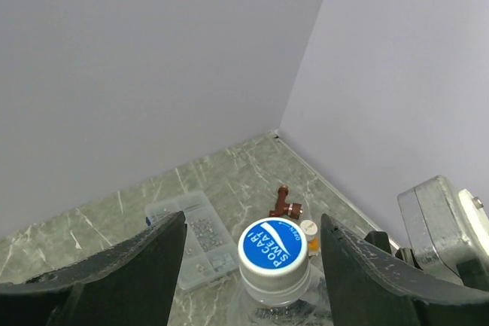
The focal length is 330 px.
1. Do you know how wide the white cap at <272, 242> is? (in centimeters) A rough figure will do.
3 cm
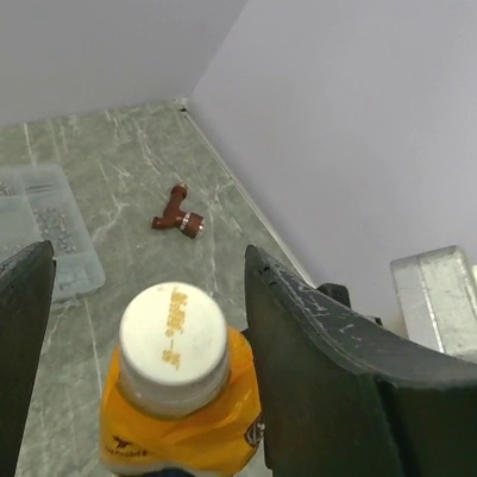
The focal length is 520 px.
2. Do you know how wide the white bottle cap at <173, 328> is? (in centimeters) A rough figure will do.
3 cm
